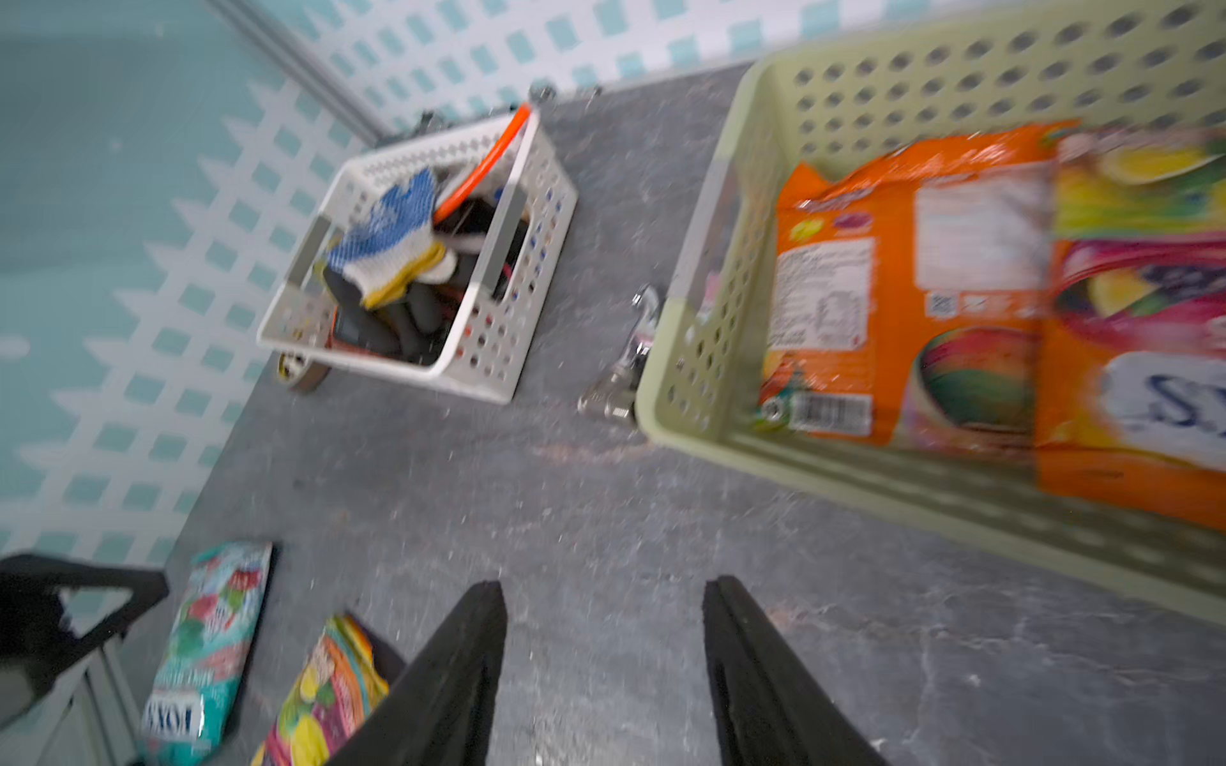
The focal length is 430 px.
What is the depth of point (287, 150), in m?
0.628
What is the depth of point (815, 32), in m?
0.367
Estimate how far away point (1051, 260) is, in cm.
18.8
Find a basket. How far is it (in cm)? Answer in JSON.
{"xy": [832, 102], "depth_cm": 24.6}
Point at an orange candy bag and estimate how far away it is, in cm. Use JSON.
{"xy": [917, 246], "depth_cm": 21.9}
